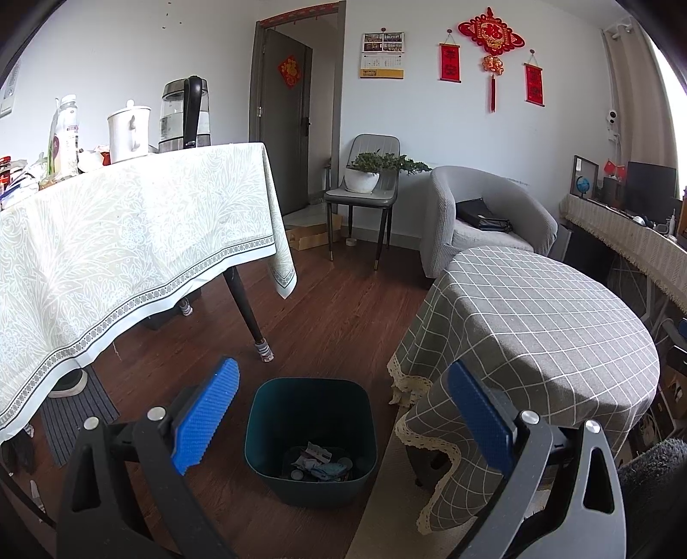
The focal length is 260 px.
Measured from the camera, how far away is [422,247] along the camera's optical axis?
1440 mm

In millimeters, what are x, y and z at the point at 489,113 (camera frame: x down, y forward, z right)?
(-1156, 1296, 1002)

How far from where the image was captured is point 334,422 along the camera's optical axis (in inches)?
22.62

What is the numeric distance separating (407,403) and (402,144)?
1.63 m

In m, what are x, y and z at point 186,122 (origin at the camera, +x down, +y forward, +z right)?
(-0.376, 0.449, -0.360)

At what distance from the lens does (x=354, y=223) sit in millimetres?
2022

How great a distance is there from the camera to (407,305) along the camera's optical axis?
49.78 inches

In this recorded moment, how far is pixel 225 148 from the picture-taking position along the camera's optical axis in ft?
1.53

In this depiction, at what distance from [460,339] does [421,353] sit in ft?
0.31

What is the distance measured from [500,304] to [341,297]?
40.00 inches

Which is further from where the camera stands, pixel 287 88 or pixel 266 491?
pixel 287 88

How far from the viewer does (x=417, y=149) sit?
160.9 cm

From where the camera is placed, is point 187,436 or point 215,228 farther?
point 215,228

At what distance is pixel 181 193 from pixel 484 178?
171.3 cm

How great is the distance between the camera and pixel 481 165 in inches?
58.69

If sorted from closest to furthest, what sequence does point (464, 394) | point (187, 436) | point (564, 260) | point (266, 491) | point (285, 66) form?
point (187, 436) < point (464, 394) < point (266, 491) < point (564, 260) < point (285, 66)

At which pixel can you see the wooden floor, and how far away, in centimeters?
(335, 310), 122.3 centimeters

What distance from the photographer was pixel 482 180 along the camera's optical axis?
1.47 m

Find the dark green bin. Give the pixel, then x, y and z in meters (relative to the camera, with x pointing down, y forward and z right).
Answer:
(310, 434), at (0.390, 0.606, -0.080)
